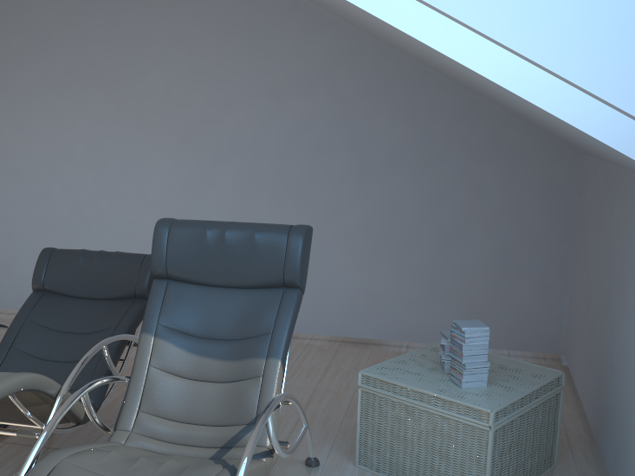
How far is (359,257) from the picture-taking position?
19.2 ft

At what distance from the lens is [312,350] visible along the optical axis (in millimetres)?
5739

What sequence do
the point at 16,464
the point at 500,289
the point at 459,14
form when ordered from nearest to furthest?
the point at 459,14 → the point at 16,464 → the point at 500,289

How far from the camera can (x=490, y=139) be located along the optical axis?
218 inches

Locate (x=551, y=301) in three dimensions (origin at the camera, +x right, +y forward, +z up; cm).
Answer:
(169, 562, -46)

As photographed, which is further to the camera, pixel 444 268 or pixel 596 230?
pixel 444 268

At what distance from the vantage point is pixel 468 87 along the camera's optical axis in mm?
5108

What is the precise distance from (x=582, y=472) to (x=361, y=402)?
1.18 metres

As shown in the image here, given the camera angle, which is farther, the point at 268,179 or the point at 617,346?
the point at 268,179

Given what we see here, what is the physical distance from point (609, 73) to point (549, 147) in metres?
4.30

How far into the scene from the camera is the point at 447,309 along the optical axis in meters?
5.77

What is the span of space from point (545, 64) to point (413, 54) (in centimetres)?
339

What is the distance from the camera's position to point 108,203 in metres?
6.17

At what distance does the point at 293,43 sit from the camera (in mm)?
5685

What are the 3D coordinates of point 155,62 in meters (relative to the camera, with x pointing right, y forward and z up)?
(-1.24, 5.91, 1.35)

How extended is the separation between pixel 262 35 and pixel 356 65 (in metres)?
0.73

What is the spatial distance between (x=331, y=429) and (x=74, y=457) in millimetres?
1899

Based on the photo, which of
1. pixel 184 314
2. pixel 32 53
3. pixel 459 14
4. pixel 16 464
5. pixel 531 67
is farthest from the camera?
pixel 32 53

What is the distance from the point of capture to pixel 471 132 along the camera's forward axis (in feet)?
18.2

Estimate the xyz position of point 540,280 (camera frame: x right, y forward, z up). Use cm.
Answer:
(161, 561, -31)

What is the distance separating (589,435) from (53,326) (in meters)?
3.04

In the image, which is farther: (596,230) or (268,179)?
(268,179)

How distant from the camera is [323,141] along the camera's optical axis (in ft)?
18.9
